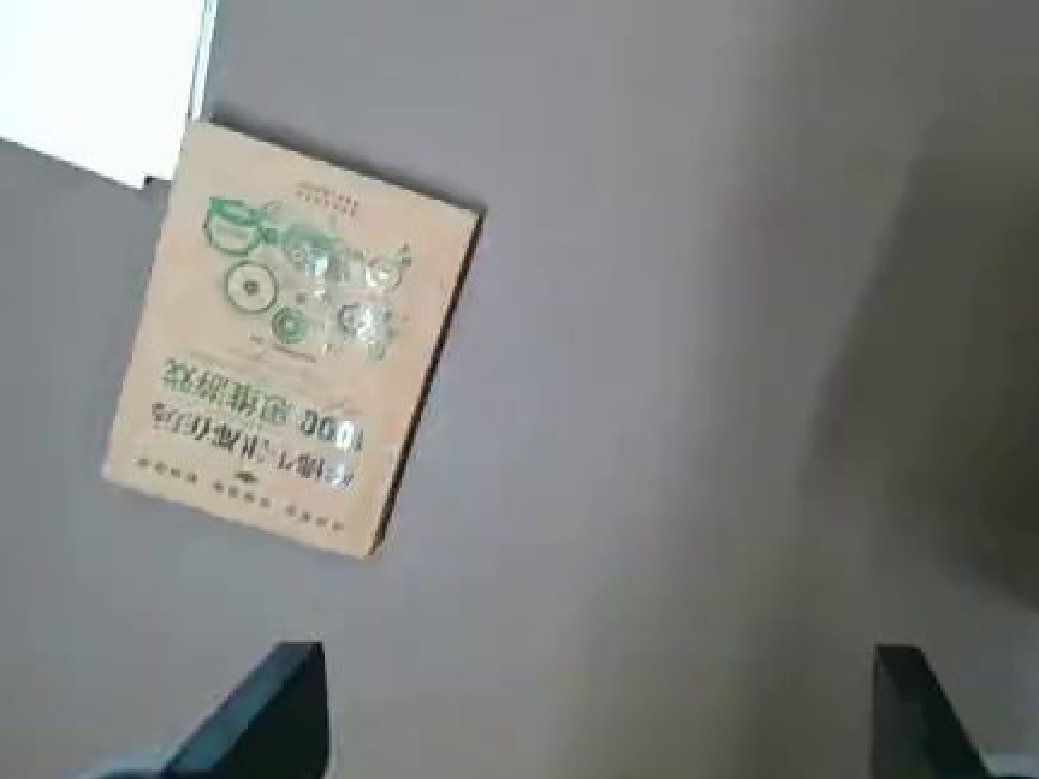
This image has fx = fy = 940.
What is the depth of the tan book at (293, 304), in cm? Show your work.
Physical size ≈ 23.2 cm
Endpoints: (227, 519), (336, 167)
Size in pixels = √((336 − 227)² + (519 − 167)²) = 368 px
Depth = focal length × physical size ÷ size in pixels = 940 × 23.2 ÷ 368 = 59.3 cm
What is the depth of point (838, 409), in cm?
59.8
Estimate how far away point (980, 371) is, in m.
0.60
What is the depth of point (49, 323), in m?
0.56
